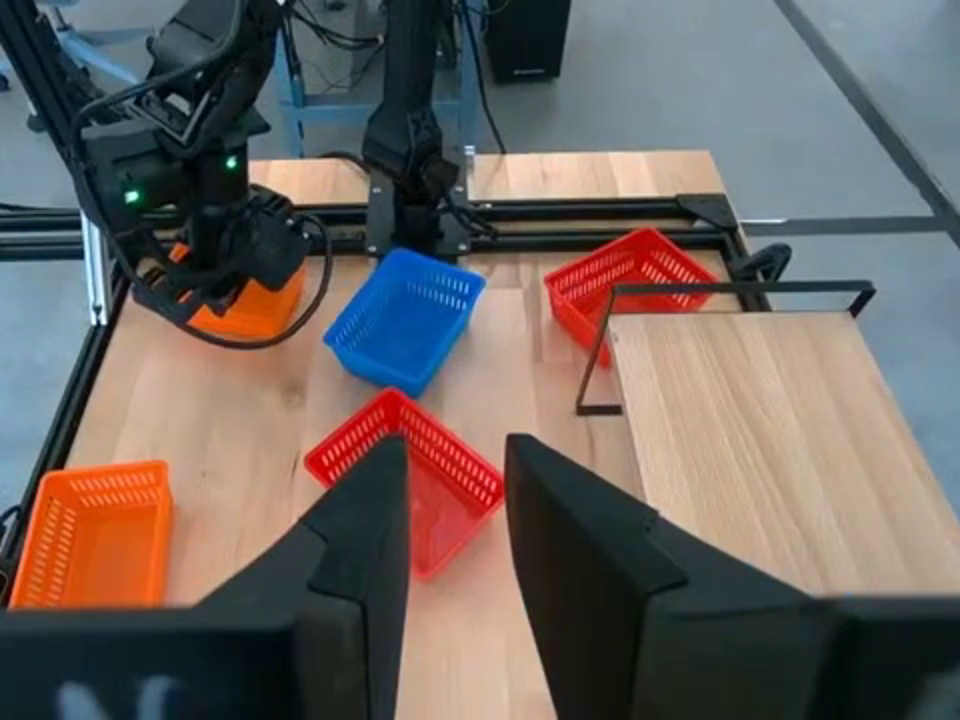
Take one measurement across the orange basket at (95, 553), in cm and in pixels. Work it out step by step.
Real size ~ 11.7 cm
Opposite edges: (29, 535), (169, 535)
Apparent size = 169 - 29 = 140 px
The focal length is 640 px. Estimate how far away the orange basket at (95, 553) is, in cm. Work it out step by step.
Distance from the camera = focal length * real size / apparent size = 640 * 11.7 / 140 = 53.5 cm
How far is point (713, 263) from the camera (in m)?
0.747
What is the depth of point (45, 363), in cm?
175.2
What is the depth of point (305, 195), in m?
0.859
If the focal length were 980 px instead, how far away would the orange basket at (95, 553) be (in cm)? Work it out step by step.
Distance from the camera = focal length * real size / apparent size = 980 * 11.7 / 140 = 81.9 cm
